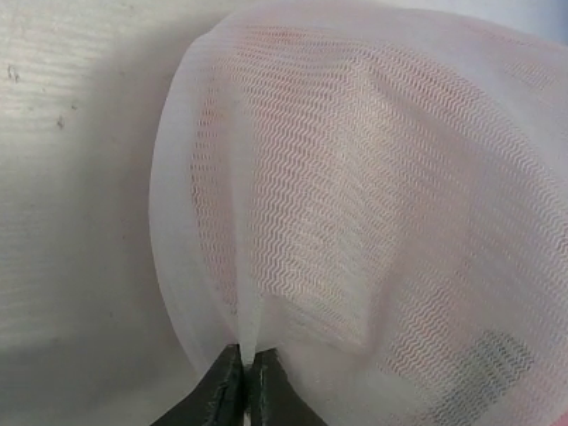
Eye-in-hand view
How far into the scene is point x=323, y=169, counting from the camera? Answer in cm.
approx. 12.5 centimeters

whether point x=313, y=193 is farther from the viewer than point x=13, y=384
no

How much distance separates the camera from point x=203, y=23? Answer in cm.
approx. 19.3 centimeters

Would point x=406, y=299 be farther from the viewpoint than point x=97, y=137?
no

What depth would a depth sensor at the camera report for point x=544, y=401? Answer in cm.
approx. 10.3 centimeters

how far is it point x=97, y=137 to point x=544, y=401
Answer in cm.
approx. 14.2 centimeters

